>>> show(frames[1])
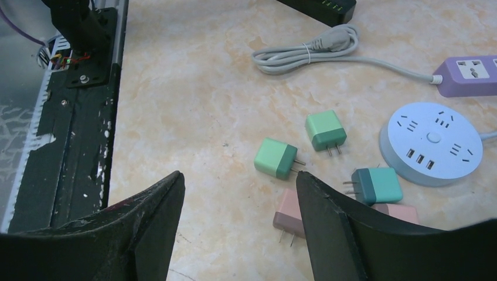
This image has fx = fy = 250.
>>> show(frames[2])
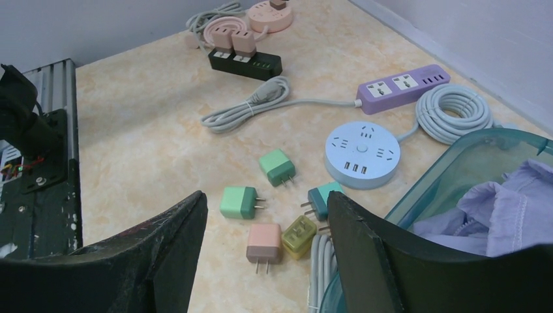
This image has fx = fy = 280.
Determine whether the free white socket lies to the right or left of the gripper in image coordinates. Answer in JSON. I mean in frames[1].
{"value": "right"}
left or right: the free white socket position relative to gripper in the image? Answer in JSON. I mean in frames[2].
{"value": "right"}
